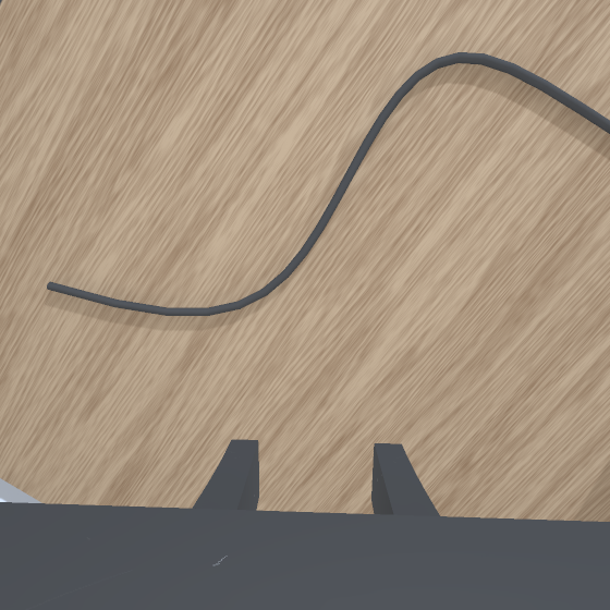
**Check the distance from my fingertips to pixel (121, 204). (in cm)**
roughly 17.3 centimeters

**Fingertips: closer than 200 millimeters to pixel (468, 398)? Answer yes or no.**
yes

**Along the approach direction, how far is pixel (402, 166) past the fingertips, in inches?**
roughly 4.8 inches

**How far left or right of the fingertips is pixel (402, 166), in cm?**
4.2 centimeters to the right

